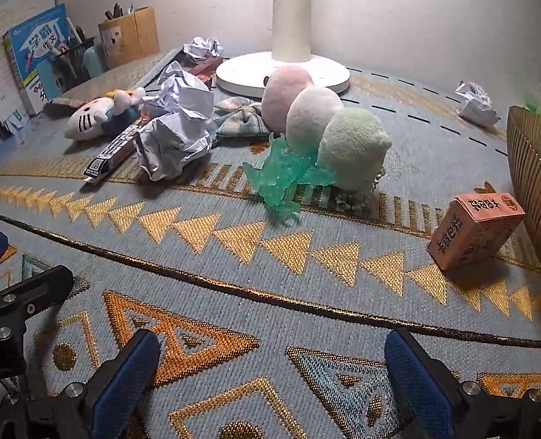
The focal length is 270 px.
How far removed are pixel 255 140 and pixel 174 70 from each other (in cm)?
10.1

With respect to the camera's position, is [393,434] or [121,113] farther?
[121,113]

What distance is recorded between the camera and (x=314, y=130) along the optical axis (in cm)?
15.6

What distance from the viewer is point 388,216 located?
15.3 cm

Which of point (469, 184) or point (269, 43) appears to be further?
point (269, 43)

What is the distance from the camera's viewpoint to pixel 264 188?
152 millimetres

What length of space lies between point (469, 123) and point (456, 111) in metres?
0.03

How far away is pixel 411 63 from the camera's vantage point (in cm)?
31.0

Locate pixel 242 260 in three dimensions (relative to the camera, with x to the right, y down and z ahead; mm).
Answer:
(-14, 21, 134)

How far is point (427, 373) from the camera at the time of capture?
2.63 inches

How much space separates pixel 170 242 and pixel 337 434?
0.13 metres

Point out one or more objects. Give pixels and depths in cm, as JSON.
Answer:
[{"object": "orange carton", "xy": [476, 229], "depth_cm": 10.1}]

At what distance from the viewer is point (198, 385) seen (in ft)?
0.30

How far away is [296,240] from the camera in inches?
5.54

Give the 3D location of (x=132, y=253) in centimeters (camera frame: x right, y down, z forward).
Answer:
(-7.8, 1.7, 13.7)

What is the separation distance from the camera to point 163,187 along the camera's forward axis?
0.17m

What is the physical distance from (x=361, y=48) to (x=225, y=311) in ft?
1.29

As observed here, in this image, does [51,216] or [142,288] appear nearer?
[142,288]
